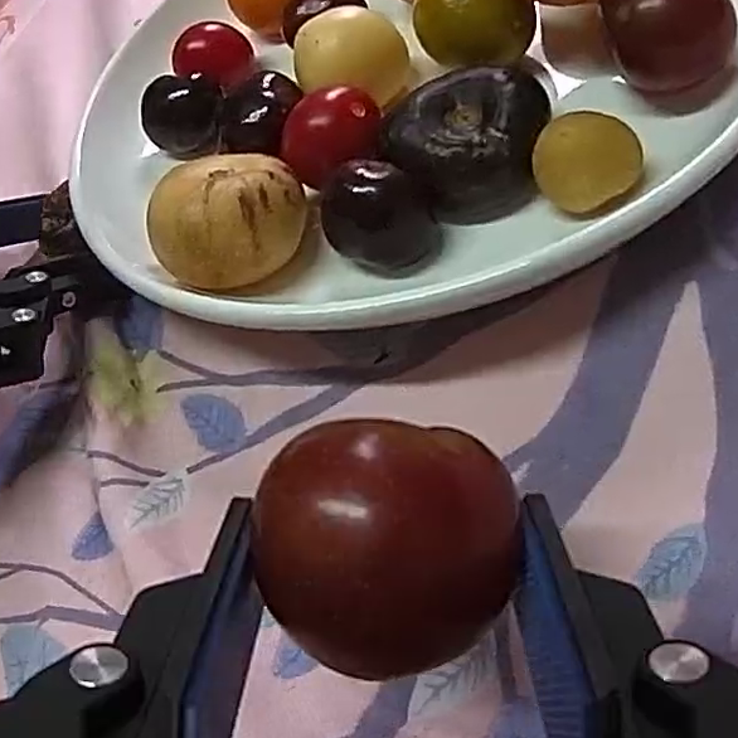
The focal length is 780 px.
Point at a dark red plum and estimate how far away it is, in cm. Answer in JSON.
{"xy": [387, 547], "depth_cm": 9.6}
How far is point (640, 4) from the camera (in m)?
0.189
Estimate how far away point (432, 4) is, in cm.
22.9
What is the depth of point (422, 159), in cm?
20.2
